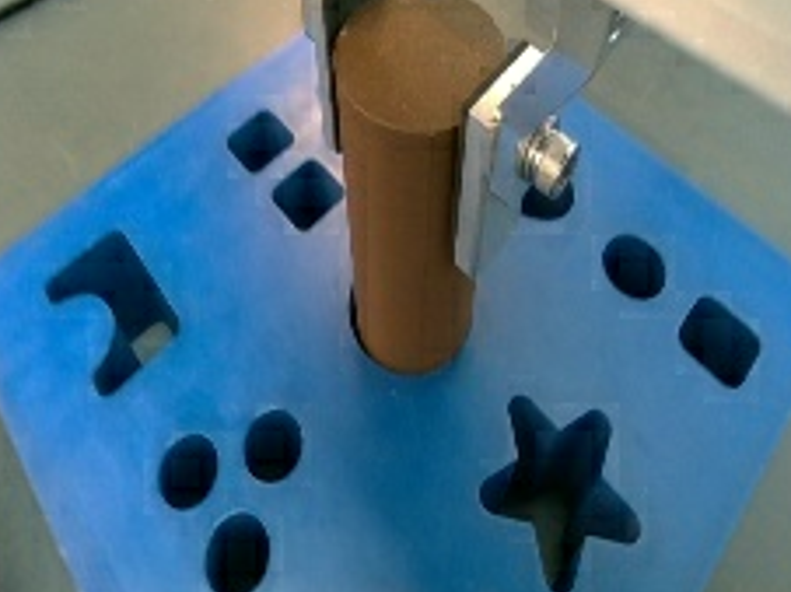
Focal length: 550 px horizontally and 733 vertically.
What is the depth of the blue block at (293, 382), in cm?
17.7
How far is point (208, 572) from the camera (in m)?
0.154
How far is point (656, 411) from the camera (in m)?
0.172
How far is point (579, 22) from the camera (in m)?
0.096
